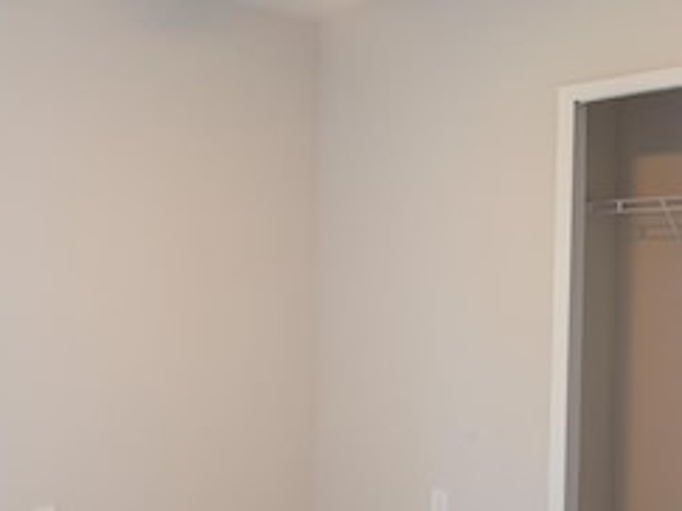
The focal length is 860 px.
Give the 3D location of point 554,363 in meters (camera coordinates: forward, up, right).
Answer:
(3.22, -0.41, 0.78)

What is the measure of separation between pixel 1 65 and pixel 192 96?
827mm

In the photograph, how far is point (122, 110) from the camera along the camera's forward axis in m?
3.40

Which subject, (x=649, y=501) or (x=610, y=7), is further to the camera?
(x=649, y=501)

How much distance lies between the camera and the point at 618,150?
12.4 feet

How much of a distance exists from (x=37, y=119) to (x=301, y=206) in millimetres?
1349

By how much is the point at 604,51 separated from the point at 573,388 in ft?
3.95

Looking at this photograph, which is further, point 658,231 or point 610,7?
point 658,231

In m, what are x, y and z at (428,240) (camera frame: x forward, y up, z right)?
(3.67, 0.06, 0.35)

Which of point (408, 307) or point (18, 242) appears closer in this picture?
point (18, 242)

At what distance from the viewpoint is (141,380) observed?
3.46 m

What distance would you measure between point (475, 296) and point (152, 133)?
147 cm

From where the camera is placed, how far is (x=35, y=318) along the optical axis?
3137mm

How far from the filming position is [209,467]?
3693 mm

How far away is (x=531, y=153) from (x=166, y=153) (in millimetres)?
1455

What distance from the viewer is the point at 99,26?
131 inches

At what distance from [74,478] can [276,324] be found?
1.17 metres

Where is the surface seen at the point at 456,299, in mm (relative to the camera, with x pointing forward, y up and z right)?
(3552, -185, 459)

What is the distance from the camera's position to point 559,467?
319cm

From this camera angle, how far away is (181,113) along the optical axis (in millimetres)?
3594

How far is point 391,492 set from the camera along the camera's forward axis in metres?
3.78
